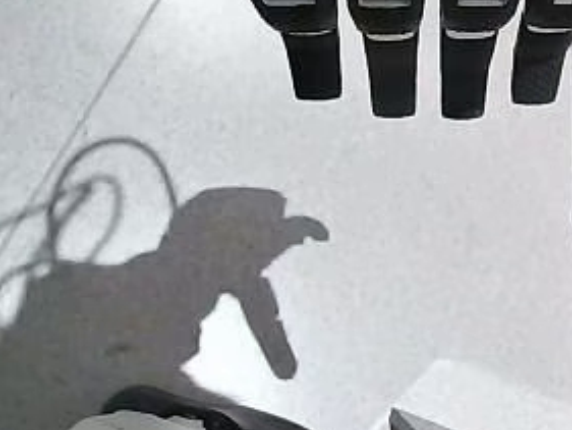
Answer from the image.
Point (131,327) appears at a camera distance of 56.9 centimetres.
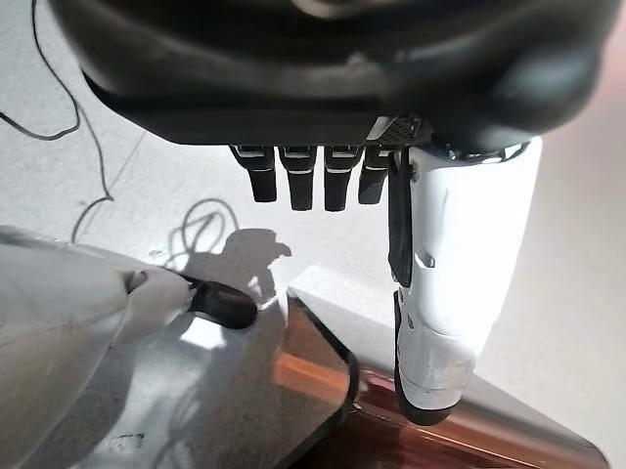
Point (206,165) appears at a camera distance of 57.8 centimetres.
